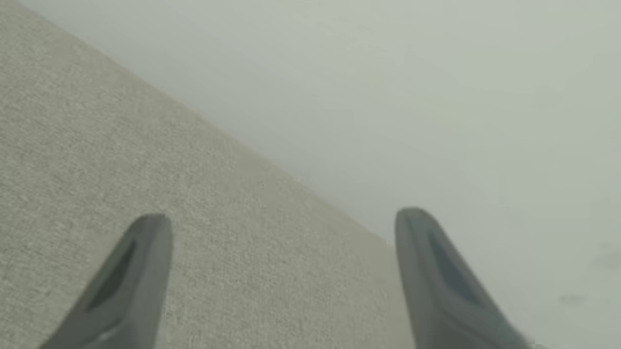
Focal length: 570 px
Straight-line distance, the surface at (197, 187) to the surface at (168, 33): 29.7 cm.
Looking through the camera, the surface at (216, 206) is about 37.2 cm away.
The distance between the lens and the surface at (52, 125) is 31.9 cm.
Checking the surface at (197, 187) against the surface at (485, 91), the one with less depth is the surface at (197, 187).
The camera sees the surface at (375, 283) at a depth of 44.8 cm.
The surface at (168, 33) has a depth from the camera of 61.3 cm.
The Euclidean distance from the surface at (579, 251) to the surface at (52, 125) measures 76.4 cm.
